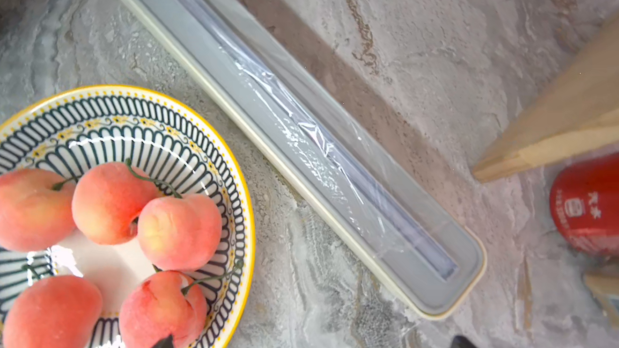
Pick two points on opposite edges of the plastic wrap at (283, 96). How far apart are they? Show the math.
Actual span: about 5.2 cm
Opposite edges: (246, 134), (307, 72)
Span in the image = sqrt((307 - 246)^2 + (134 - 72)^2) = 87 px
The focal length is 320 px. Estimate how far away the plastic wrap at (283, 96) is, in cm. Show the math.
Distance = focal length * actual span / span in the image = 320 * 5.2 / 87 = 19.1 cm
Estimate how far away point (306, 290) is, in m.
0.232
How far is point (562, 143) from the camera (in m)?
0.160
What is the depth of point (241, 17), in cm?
20.3
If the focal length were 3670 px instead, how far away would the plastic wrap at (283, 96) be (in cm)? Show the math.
Distance = focal length * actual span / span in the image = 3670 * 5.2 / 87 = 219.4 cm
